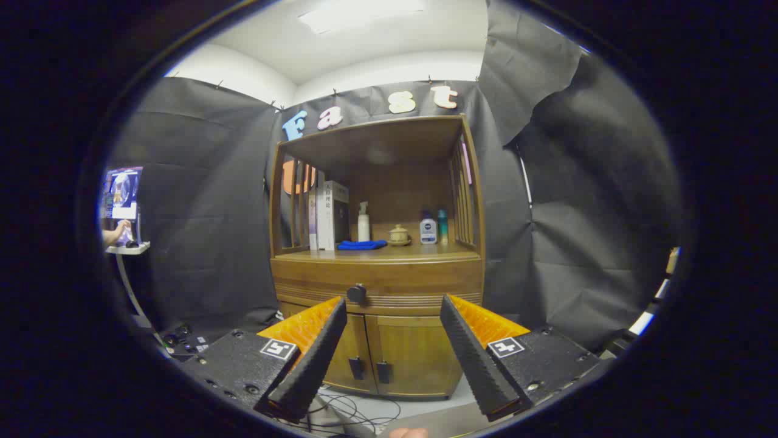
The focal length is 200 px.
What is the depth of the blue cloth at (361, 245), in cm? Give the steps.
Real size ~ 18.9 cm
Opposite edges: (338, 246), (386, 244)
Size in the image = sqrt((386 - 338)**2 + (246 - 244)**2) = 48 px
Distance from the camera = focal length * real size / size in the image = 200 * 18.9 / 48 = 78.7 cm
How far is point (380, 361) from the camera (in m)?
0.388
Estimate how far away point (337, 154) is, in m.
0.679
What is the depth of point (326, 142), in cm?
58.1
